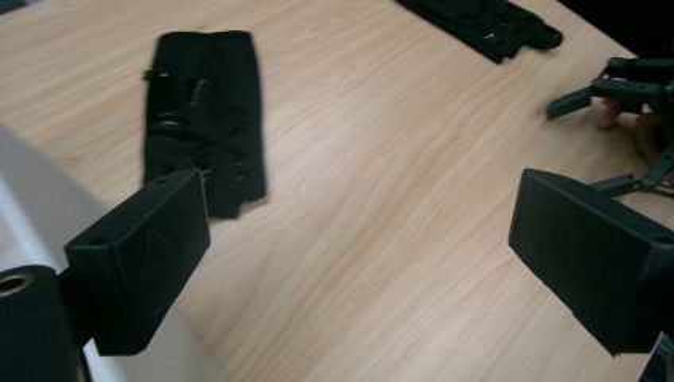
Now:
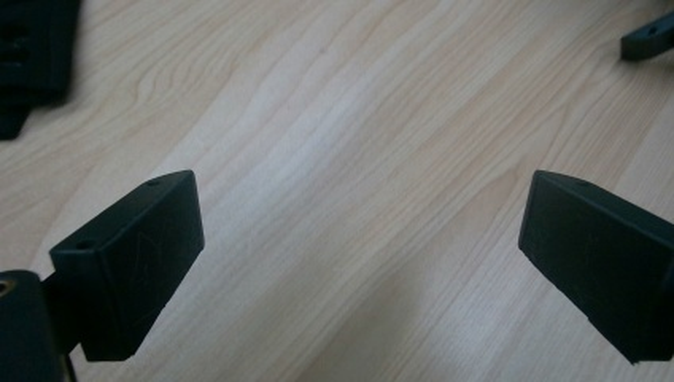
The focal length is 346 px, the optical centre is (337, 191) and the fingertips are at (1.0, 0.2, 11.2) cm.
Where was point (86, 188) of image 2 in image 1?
[278, 254]
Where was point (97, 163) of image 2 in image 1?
[282, 237]
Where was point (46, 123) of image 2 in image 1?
[251, 209]
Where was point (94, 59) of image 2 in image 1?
[273, 168]
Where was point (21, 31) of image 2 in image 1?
[242, 153]
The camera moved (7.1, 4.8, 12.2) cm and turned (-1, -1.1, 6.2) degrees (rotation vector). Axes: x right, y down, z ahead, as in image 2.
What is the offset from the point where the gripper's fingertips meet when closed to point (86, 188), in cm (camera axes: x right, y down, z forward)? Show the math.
In image 1: (278, 254)
Lens distortion: small
Without the rotation = (278, 254) rotated by (1, 1.1, -6.2) degrees = (292, 253)
Disparity in x = 292 - 86 = 206 px
Pixels from centre = 292 - 337 = -45 px
Depth = (focal length × move right - pixels from centre × move ahead) / disparity = (346 × 7.1 - (-45) × 12.2) / 206 = (2456.6 - (-549)) / 206 = 3005.6 / 206 = 14.6 cm
Right of the camera = (x - centre x) × depth / focal length = (86 - 337) × 14.6 / 346 = -10.6 cm
Down from the camera = (y - centre y) × depth / focal length = (188 - 191) × 14.6 / 346 = -0.1 cm
From the fingertips = (right, down, depth) - fingertips = (-10.6, -0.1, 14.6) - (1.0, 0.2, 11.2) = (-11.6, -0.3, 3.4) cm
Would closing now pinch that exact spot? no
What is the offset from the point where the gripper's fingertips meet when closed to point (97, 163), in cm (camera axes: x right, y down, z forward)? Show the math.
In image 1: (282, 237)
Lens distortion: small
Without the rotation = (282, 237) rotated by (1, 1.1, -6.2) degrees = (294, 236)
Disparity in x = 294 - 97 = 197 px
Pixels from centre = 294 - 337 = -43 px
Depth = (focal length × move right - pixels from centre × move ahead) / disparity = (346 × 7.1 - (-43) × 12.2) / 197 = (2456.6 - (-524.6)) / 197 = 2981.2 / 197 = 15.1 cm
Right of the camera = (x - centre x) × depth / focal length = (97 - 337) × 15.1 / 346 = -10.5 cm
Down from the camera = (y - centre y) × depth / focal length = (163 - 191) × 15.1 / 346 = -1.2 cm
From the fingertips = (right, down, depth) - fingertips = (-10.5, -1.2, 15.1) - (1.0, 0.2, 11.2) = (-11.5, -1.4, 3.9) cm
Would closing now pinch that exact spot? no
